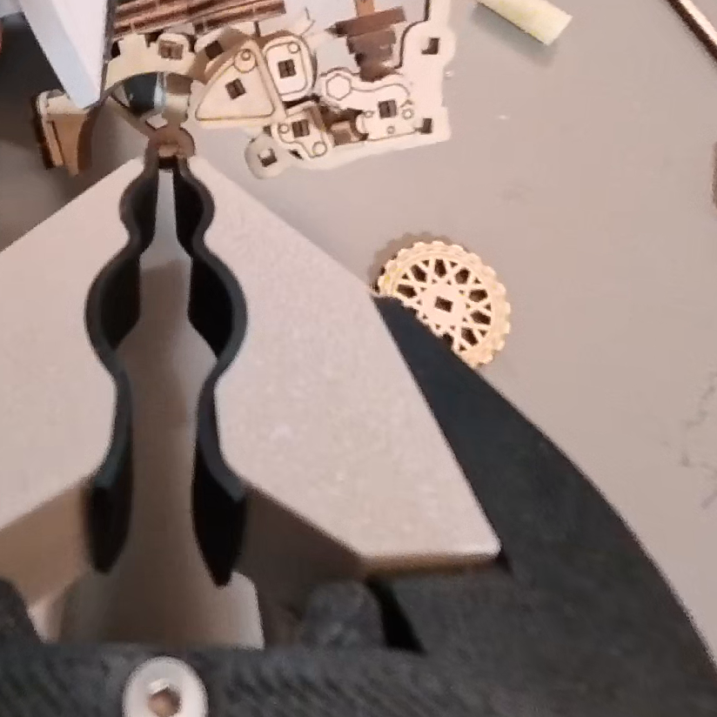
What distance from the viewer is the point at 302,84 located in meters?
0.127

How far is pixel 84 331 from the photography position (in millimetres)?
83

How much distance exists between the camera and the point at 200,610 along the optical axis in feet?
0.531

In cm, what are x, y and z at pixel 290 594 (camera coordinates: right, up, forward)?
(-0.9, -2.3, 7.8)

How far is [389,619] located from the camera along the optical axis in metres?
0.068

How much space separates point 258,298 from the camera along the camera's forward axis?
9.4 cm

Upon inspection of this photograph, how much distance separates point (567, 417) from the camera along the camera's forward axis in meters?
0.196

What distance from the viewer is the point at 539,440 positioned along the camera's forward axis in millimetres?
86

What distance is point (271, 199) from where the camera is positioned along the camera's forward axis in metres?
0.185

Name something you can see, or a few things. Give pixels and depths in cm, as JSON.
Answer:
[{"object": "model", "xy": [292, 100], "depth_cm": 12.9}, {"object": "white cylinder", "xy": [523, 10], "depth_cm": 21.1}, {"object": "loose wooden wheel", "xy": [442, 294], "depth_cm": 19.0}]

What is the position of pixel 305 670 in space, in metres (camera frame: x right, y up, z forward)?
(-0.005, -0.022, 0.058)
